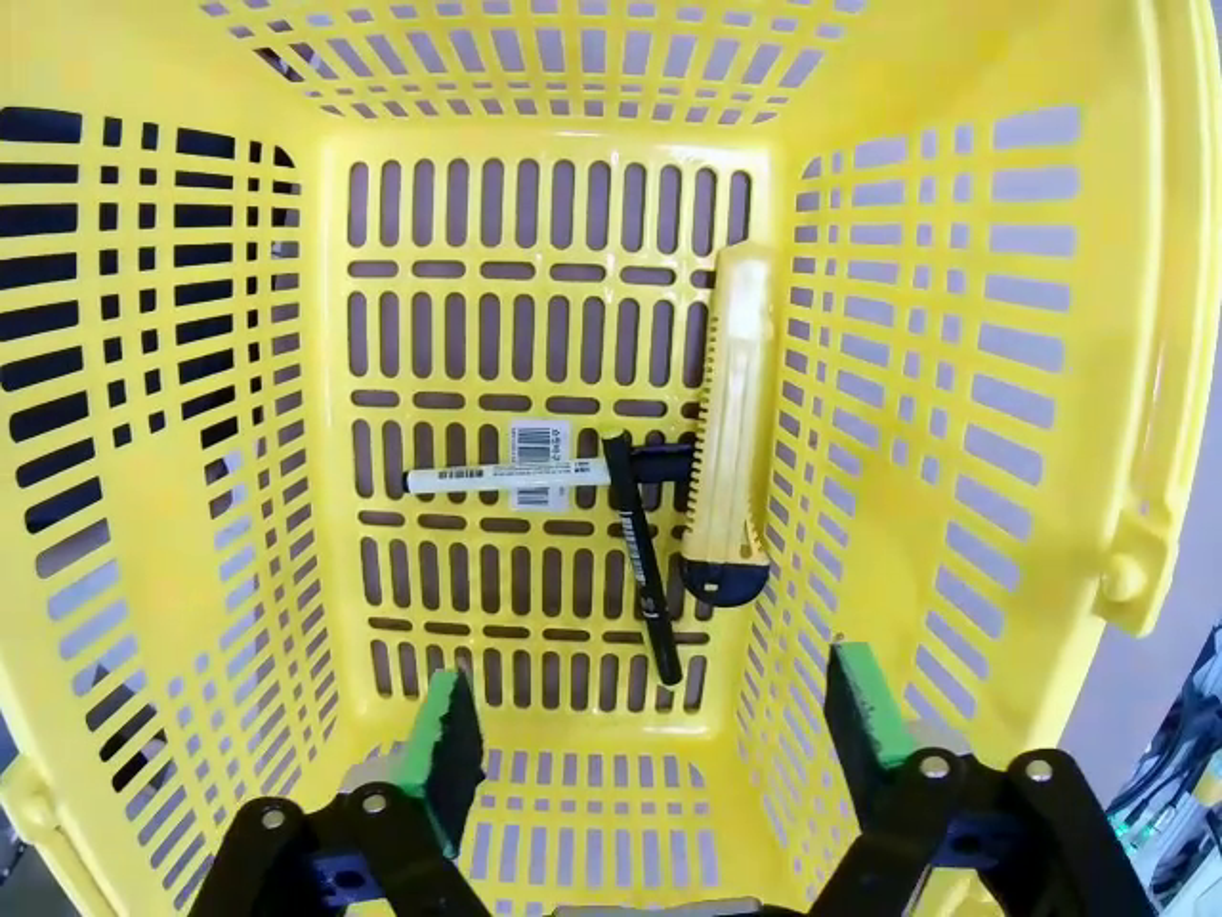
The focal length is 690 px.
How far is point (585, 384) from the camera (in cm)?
27.7
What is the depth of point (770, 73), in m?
0.180
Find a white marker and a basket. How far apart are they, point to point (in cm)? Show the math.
White marker: at (587, 472), depth: about 28.2 cm
Basket: at (329, 247), depth: about 25.7 cm
Difference across the image: about 13.9 cm
Depth difference = 28.2 - 25.7 = 2.5 cm
Total distance = sqrt(difference across the image^2 + depth difference^2) = sqrt(13.9^2 + 2.5^2) = 14.1 cm
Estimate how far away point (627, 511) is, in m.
0.276
